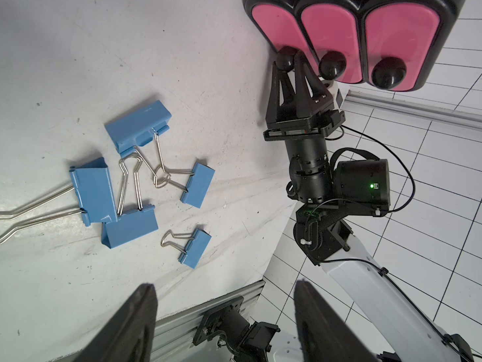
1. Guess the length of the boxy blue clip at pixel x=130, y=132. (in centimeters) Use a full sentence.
In the real world, the longest dimension of the boxy blue clip at pixel x=130, y=132 is about 5.3 centimetres.
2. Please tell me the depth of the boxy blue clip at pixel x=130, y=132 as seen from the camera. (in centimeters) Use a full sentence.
The range from the camera to the boxy blue clip at pixel x=130, y=132 is 18.5 centimetres.
